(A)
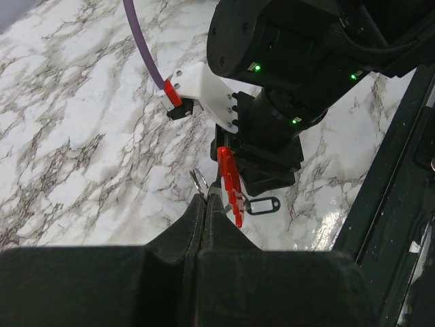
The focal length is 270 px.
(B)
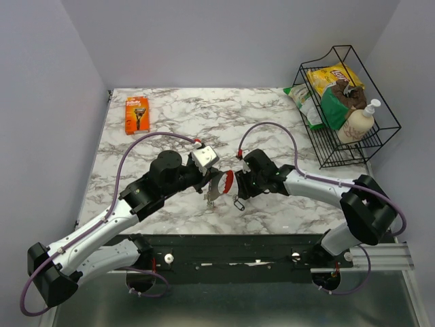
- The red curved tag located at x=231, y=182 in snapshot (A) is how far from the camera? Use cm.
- Approx. 20.5 cm
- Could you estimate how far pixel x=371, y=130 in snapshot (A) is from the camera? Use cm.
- Approx. 41.5 cm
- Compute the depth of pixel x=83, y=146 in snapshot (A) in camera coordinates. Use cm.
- Approx. 41.7 cm
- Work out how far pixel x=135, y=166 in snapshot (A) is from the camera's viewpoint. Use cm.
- Approx. 40.3 cm
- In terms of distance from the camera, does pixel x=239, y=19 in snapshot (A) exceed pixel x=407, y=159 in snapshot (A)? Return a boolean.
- False
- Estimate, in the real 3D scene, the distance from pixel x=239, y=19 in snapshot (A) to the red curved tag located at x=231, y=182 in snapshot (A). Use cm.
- Approx. 11.1 cm
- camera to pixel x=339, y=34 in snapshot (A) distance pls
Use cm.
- Approx. 15.9 cm
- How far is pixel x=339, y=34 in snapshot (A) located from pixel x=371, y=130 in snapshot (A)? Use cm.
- Approx. 30.7 cm
